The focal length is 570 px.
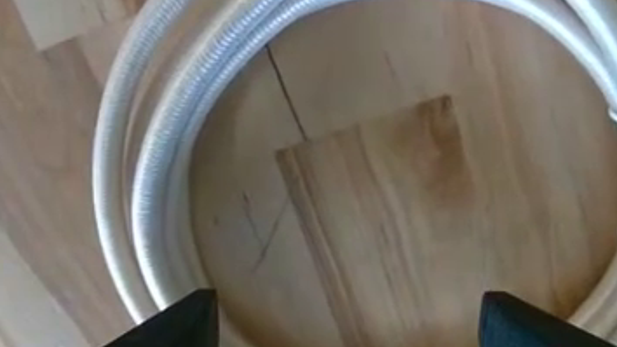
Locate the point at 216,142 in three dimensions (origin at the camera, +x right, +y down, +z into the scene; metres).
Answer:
(-0.022, -0.007, 0.138)

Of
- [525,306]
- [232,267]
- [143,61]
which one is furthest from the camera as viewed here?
[232,267]

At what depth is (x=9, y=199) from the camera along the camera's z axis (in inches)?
5.60

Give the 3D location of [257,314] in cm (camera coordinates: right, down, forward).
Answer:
(-1.4, 3.8, 14.9)

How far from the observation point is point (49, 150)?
13.9 centimetres

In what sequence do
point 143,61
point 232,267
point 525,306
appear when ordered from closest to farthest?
point 525,306 → point 143,61 → point 232,267

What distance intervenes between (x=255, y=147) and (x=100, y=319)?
6.5 centimetres

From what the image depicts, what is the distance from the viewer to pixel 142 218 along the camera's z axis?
0.122 metres

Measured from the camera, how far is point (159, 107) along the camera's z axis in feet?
0.384

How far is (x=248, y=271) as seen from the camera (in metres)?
0.146

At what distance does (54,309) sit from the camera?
0.491 ft

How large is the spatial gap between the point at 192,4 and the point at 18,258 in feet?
0.264

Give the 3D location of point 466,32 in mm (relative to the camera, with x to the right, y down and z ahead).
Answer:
(36, -32, 132)

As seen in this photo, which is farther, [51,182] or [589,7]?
[51,182]

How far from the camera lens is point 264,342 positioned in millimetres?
151

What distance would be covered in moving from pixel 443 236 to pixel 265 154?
0.050m

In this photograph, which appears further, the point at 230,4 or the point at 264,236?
the point at 264,236

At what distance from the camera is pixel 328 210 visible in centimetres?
14.2

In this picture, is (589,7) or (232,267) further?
(232,267)

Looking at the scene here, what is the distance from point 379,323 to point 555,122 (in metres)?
0.067

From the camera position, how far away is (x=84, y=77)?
5.33 inches

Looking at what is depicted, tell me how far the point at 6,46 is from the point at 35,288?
0.062 metres
